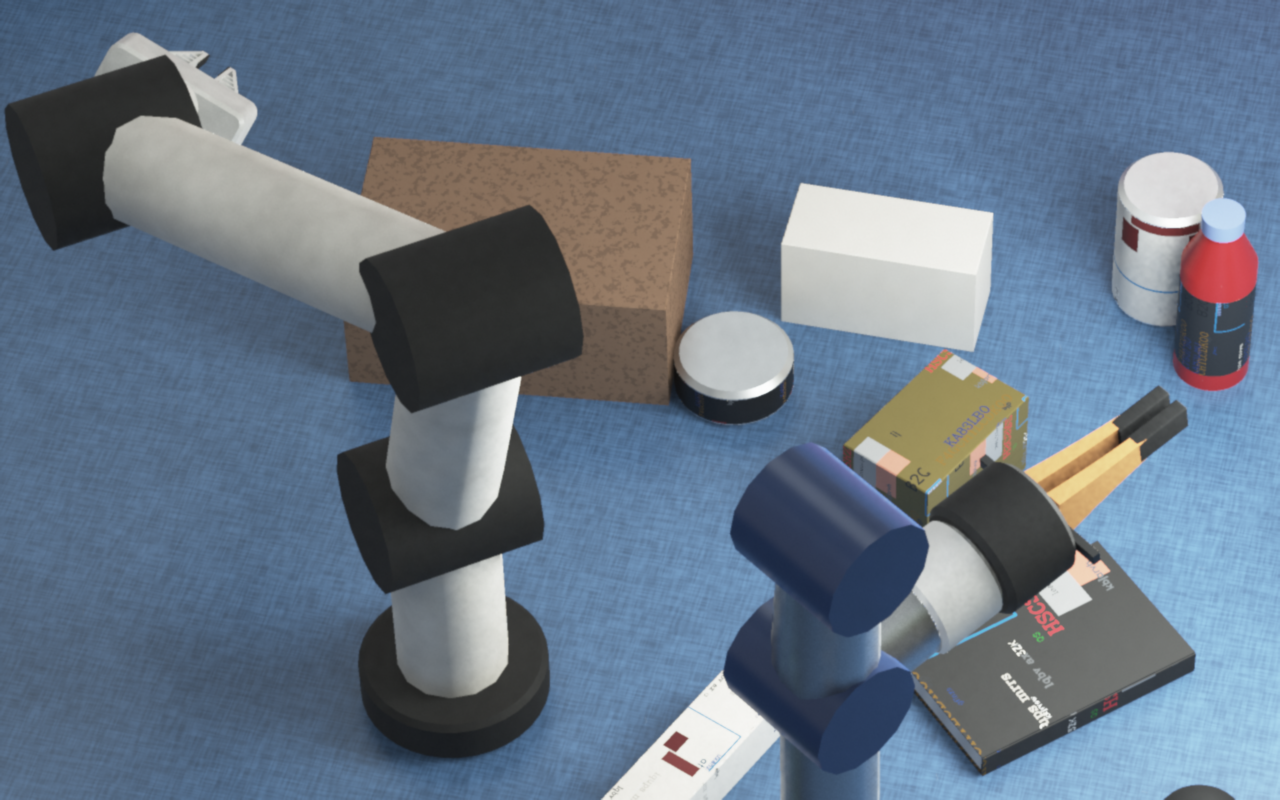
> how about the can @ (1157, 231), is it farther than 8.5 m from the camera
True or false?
False
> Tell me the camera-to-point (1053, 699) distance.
Approx. 3.37 m
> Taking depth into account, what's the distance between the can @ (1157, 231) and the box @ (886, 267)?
Approx. 0.19 m
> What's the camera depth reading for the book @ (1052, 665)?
Approx. 3.39 m
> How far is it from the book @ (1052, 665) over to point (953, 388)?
Approx. 0.22 m
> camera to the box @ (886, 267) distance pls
Approx. 3.57 m
